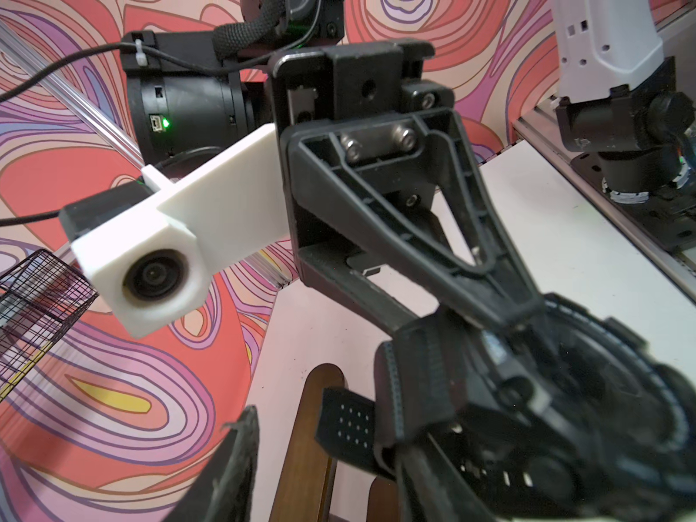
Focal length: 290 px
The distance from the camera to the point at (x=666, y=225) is 34 cm.
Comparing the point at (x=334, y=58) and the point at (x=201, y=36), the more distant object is the point at (x=201, y=36).
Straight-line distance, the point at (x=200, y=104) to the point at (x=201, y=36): 4 cm.
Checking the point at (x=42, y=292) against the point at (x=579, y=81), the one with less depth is the point at (x=579, y=81).
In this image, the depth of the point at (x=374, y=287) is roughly 11 cm.
